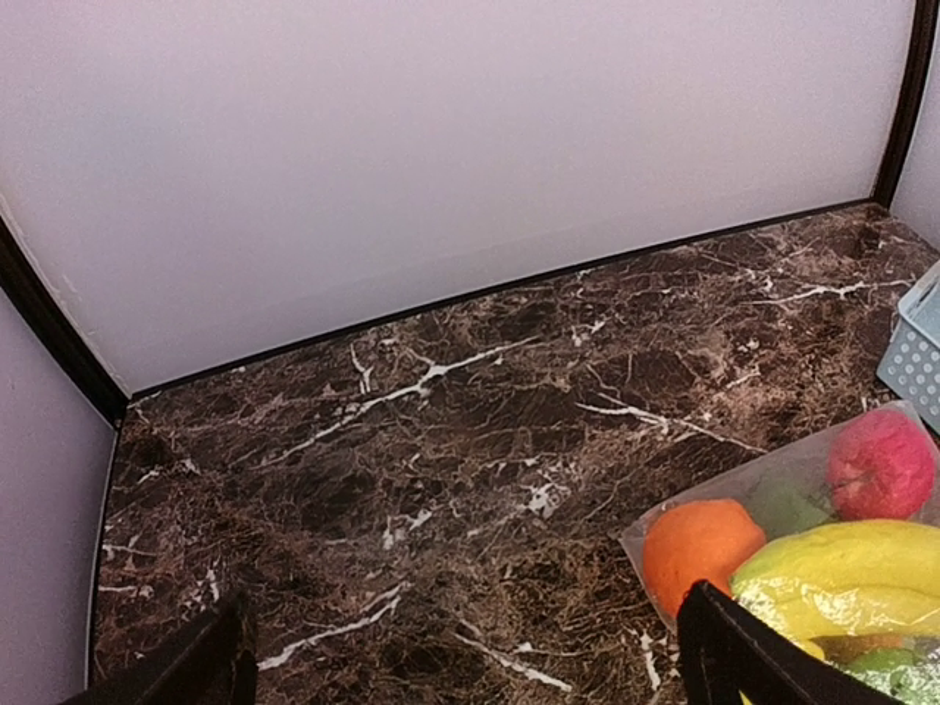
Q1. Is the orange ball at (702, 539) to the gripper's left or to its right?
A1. Right.

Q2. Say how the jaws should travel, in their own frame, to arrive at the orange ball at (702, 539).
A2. 12.5 cm right, 9.4 cm down and 10.9 cm forward.

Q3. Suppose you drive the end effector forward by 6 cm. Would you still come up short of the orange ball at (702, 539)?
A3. Yes.

